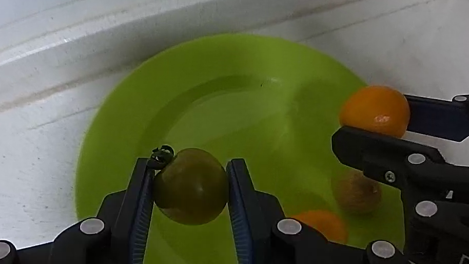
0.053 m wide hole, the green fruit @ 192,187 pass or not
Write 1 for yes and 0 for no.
1
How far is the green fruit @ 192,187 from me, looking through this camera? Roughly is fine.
10 cm
